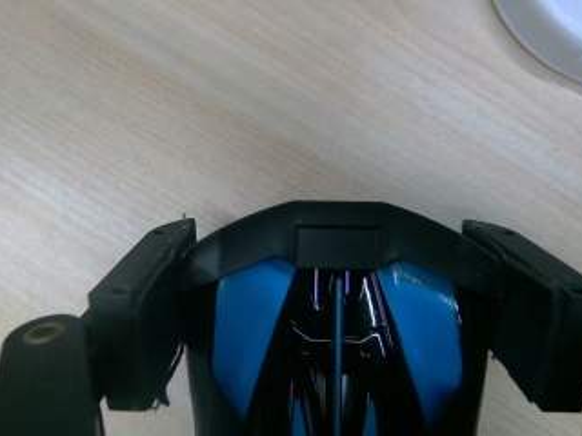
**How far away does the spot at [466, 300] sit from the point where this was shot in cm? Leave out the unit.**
7.4

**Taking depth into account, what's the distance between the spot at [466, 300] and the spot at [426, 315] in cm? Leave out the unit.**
0.8

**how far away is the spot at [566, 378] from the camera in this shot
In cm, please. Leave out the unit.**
6.6

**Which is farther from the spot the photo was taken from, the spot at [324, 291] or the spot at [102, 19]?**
spot at [102, 19]

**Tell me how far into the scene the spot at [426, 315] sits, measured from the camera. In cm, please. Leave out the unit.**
7.3

